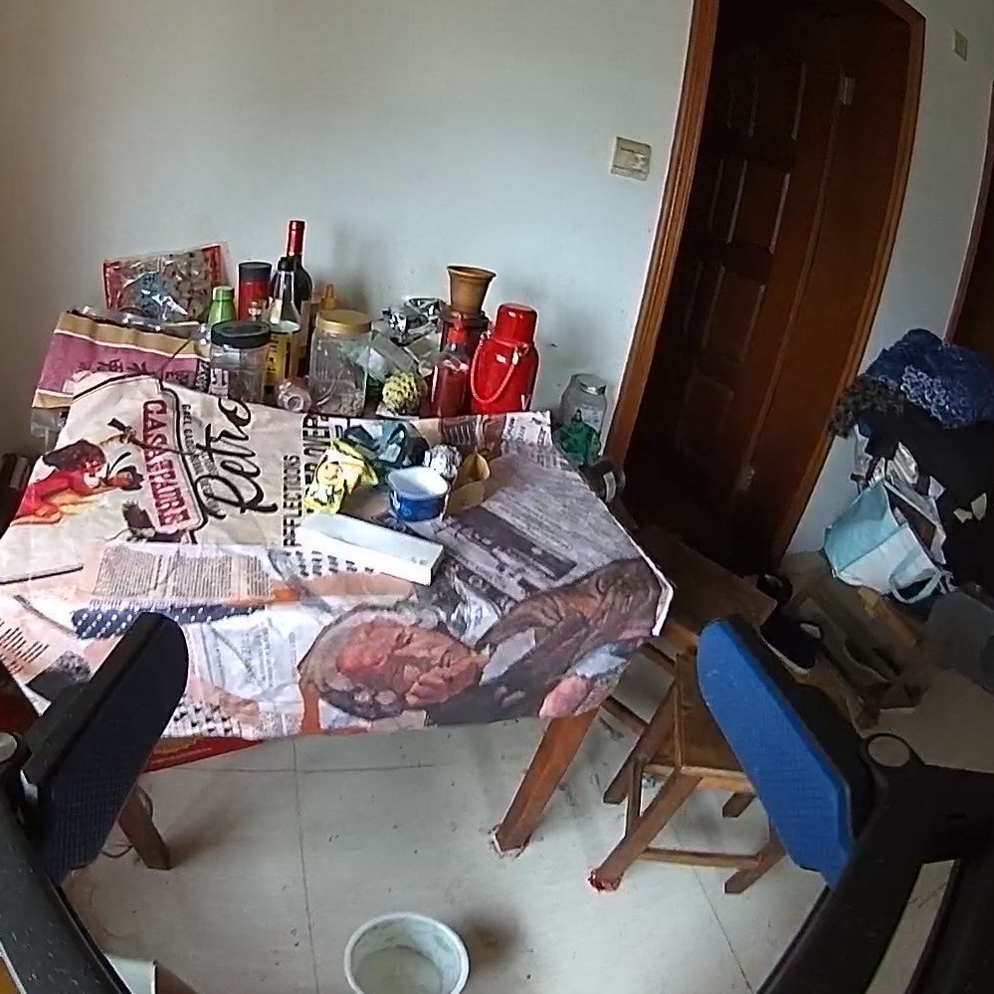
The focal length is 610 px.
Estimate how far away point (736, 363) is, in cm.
205.8
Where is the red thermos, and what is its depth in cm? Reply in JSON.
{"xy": [506, 372], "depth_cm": 97.6}
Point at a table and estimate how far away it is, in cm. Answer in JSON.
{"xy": [202, 560], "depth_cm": 62.4}
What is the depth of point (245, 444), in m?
0.868
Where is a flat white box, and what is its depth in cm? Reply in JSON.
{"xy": [369, 547], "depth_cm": 66.0}
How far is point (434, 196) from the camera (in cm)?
117.9
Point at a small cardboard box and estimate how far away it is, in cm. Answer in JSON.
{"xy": [472, 475], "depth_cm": 83.4}
